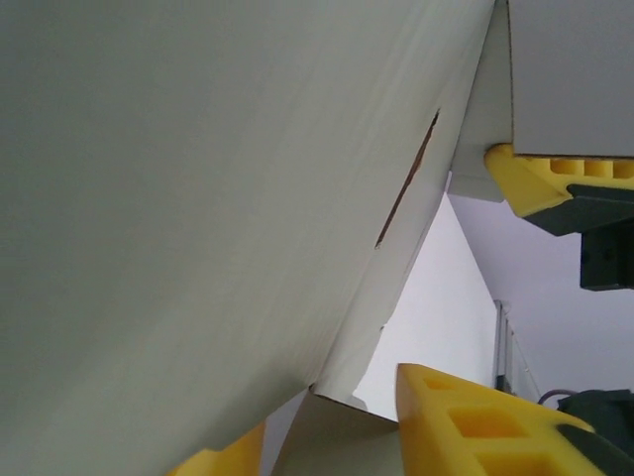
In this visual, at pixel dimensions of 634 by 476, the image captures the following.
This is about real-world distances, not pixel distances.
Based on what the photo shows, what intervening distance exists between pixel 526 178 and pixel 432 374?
112 mm

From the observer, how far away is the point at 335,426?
0.295ft

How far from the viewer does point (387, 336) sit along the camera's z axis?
12.94 inches

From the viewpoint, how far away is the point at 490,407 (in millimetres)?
68

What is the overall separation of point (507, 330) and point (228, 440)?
73.0 centimetres

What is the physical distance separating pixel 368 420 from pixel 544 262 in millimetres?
701

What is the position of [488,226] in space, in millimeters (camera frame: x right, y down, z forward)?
(309, -20, 684)

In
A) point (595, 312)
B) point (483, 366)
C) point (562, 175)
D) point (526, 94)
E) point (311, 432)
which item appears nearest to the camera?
point (311, 432)

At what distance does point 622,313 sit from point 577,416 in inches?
14.84

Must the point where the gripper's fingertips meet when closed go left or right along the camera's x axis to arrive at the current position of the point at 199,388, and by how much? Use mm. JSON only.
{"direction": "left", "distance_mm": 18}

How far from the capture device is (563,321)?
0.697 m

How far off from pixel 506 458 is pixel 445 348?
0.413m

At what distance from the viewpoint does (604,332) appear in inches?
26.75

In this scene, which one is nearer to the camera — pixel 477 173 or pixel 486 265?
pixel 477 173

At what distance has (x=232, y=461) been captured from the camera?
0.201 ft

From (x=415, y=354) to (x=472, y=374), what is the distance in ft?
0.564

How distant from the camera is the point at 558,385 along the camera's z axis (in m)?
0.749

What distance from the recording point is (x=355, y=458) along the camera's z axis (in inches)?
3.42

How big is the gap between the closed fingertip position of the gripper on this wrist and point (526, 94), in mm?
119

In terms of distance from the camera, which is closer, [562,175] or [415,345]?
[562,175]

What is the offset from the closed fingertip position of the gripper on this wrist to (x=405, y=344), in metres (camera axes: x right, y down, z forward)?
(0.081, 0.062, 0.260)

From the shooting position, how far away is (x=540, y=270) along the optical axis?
2.226 feet

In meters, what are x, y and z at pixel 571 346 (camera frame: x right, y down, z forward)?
(0.474, 0.200, 0.709)

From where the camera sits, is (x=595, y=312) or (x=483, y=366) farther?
(x=595, y=312)

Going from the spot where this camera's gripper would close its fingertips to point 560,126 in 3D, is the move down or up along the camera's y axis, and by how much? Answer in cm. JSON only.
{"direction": "up", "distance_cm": 7.3}

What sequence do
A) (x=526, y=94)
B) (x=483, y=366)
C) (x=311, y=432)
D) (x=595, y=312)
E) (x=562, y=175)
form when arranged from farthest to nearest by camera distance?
(x=595, y=312) > (x=483, y=366) > (x=562, y=175) > (x=526, y=94) > (x=311, y=432)

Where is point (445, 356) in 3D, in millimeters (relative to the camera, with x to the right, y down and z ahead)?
(147, 132, 432)
